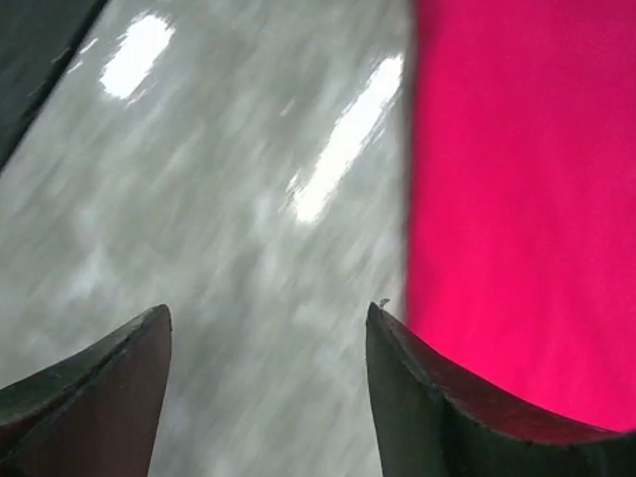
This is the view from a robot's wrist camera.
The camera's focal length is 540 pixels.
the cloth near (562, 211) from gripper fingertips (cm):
17.0
